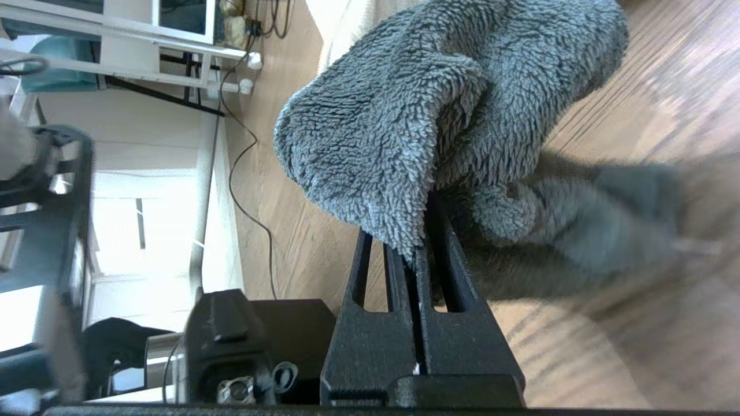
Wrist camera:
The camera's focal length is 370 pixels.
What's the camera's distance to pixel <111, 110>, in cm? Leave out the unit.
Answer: 222.8
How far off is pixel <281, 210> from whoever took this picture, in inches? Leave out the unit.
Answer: 39.3
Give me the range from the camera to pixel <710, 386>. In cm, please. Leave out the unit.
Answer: 20.1
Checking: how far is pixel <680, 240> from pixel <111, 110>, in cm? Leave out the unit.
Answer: 275.1
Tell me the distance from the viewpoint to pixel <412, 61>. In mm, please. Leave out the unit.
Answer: 112
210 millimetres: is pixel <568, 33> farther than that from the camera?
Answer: no
